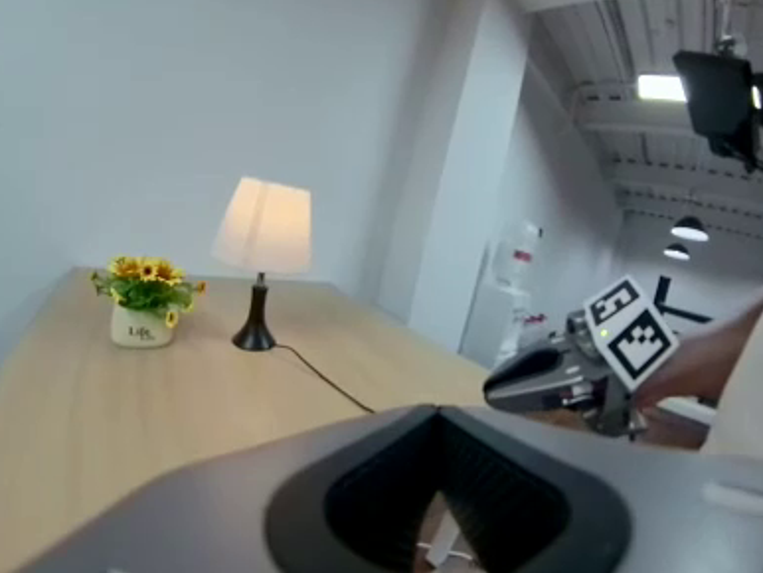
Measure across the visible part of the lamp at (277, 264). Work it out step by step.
Physical span ≈ 14.5 cm
Edges: (229, 263), (306, 266)
Span in the image = sqrt((306 - 229)^2 + (266 - 263)^2) = 77 px
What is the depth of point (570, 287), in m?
3.84
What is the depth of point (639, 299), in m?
0.23
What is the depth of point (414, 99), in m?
1.39
